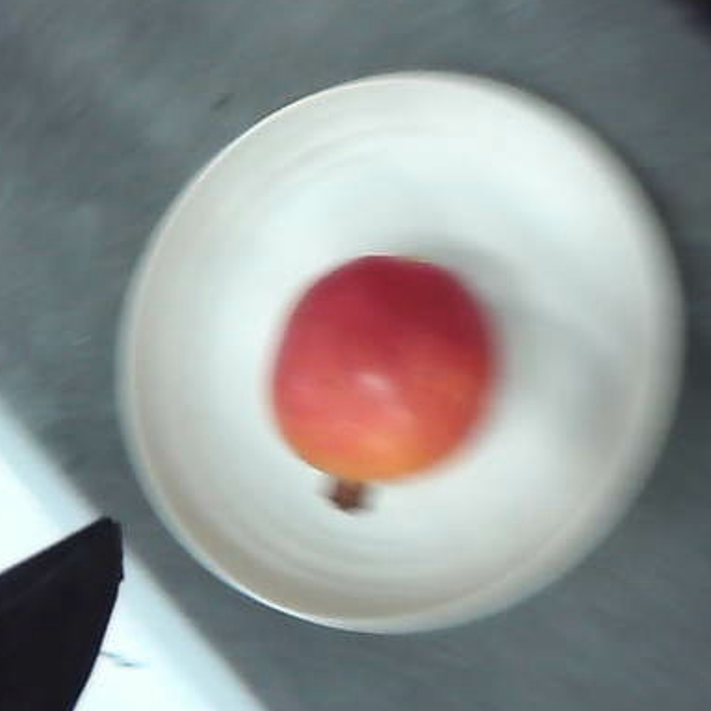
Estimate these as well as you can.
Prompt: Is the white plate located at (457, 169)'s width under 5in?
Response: no

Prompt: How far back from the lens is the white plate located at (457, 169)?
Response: 328mm

